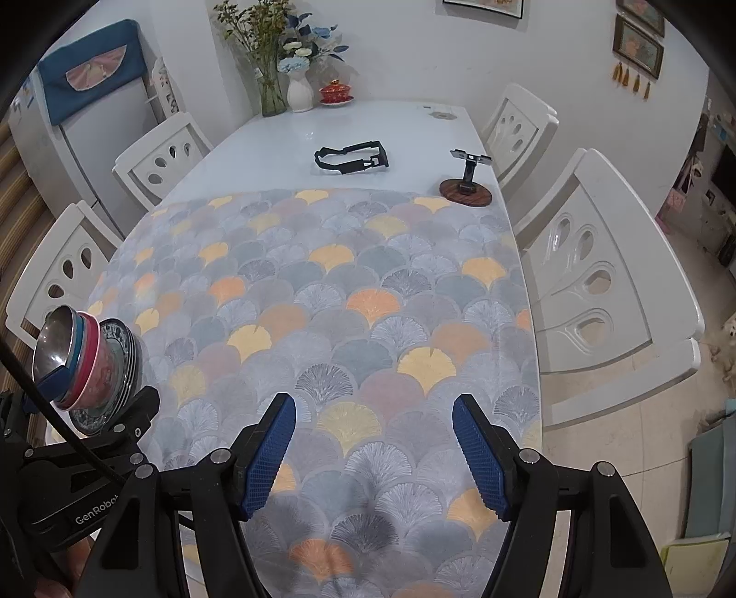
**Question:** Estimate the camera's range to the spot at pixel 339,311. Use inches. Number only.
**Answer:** 12.0

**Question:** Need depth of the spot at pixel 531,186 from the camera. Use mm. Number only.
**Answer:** 840

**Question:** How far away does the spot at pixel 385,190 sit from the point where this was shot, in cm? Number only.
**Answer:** 42.1

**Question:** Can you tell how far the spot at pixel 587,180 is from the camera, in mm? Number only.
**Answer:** 275

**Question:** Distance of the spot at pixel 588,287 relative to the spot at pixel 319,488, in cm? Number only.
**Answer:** 38.4

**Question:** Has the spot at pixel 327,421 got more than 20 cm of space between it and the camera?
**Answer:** Yes.

